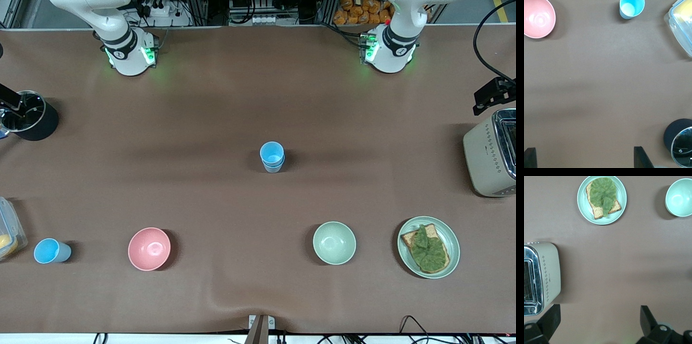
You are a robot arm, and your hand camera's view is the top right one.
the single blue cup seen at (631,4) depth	0.578 metres.
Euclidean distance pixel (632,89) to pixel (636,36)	0.195 metres.
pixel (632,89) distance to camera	0.636 metres.
